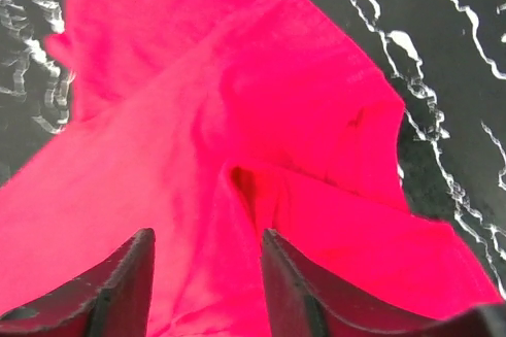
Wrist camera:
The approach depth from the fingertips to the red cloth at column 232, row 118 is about 16 cm.
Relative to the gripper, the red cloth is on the right.
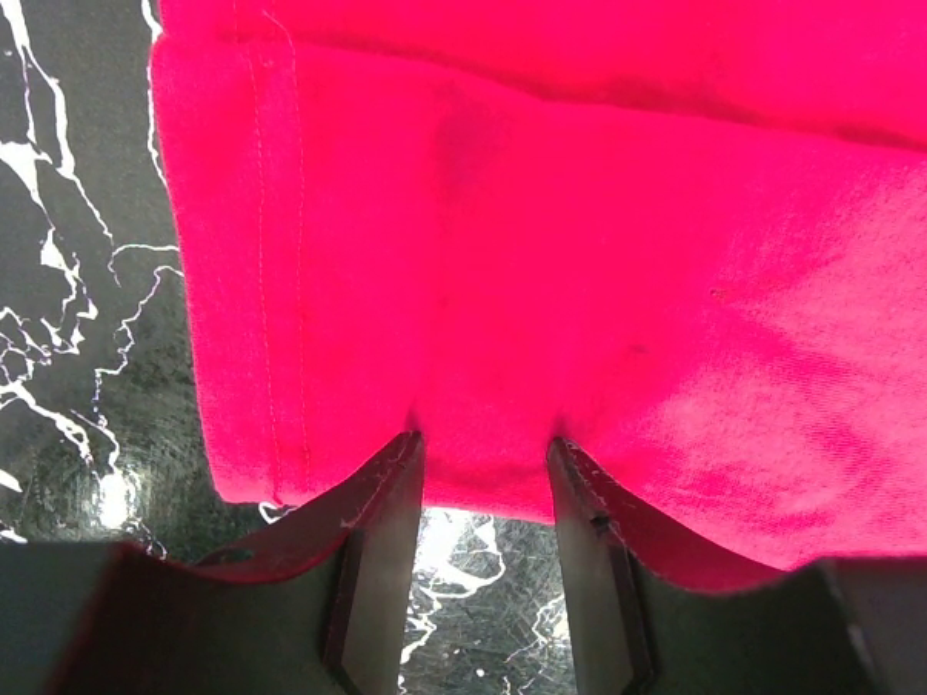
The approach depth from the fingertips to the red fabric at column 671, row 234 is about 2 cm.
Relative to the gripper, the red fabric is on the right.
